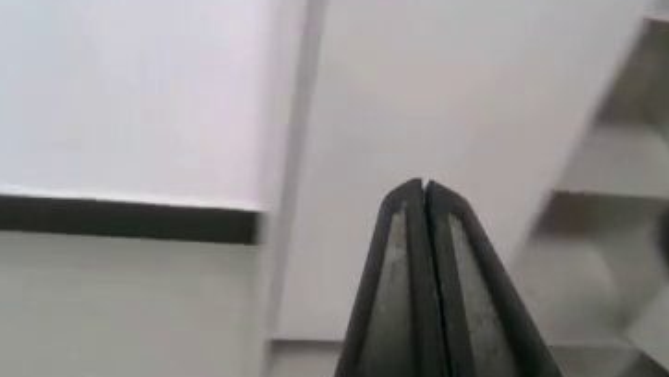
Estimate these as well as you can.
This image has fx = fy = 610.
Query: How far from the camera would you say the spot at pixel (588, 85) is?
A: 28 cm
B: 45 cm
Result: B
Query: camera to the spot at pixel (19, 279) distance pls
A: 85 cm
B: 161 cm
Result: A
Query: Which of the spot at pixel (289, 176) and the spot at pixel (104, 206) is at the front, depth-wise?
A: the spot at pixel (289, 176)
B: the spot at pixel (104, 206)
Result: A
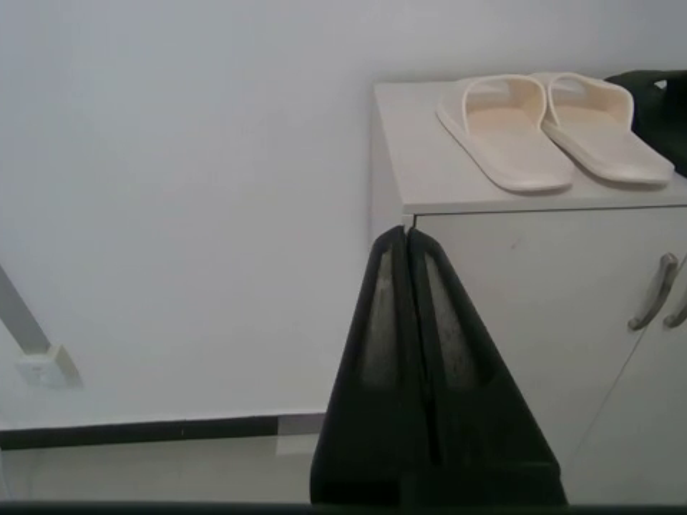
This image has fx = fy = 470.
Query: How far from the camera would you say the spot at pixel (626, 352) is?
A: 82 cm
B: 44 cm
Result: B
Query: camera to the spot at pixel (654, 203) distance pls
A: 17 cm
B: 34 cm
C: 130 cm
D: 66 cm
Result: B
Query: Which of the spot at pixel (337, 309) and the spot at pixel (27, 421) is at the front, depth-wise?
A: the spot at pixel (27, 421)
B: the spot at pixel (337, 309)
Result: B
